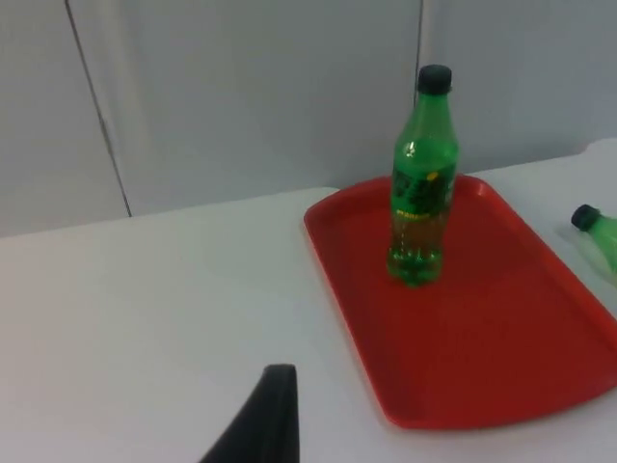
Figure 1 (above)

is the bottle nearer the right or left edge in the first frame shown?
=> Right
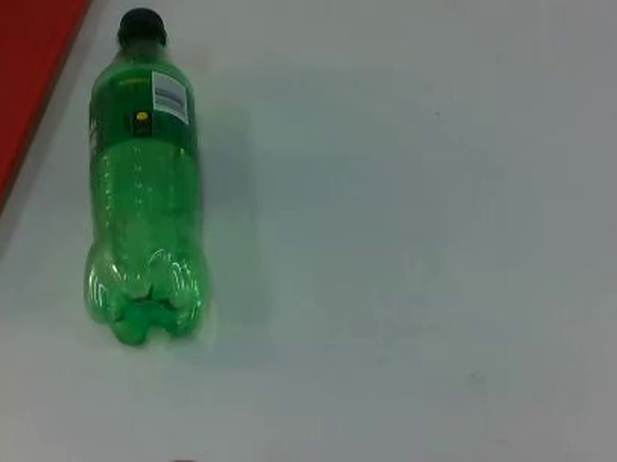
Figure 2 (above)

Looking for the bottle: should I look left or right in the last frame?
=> Left
